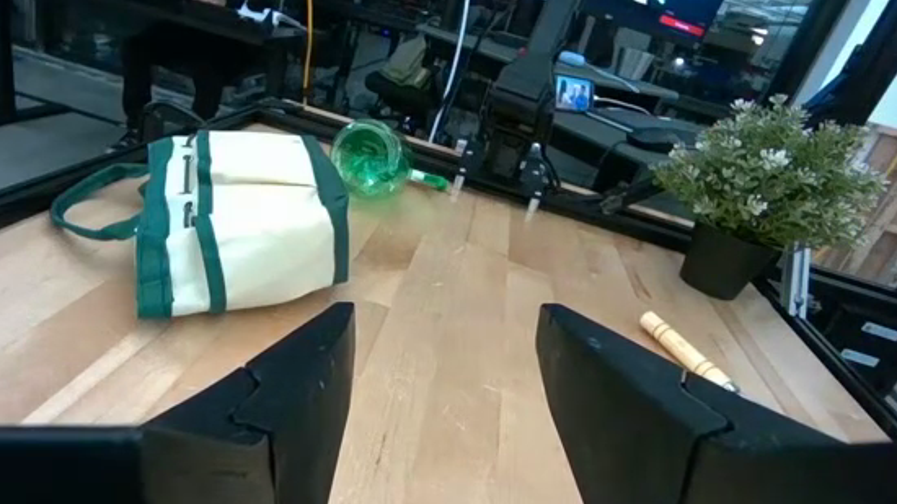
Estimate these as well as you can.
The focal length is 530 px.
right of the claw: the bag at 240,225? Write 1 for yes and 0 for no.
0
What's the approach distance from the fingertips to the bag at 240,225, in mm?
236 millimetres
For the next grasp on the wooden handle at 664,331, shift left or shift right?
right
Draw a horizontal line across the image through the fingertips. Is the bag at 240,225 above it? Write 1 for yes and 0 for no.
1
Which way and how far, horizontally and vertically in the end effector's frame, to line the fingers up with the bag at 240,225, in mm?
left 115 millimetres, down 60 millimetres
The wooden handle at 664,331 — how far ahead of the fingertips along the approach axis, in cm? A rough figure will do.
32 centimetres
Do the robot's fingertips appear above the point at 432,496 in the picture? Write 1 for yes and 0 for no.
1
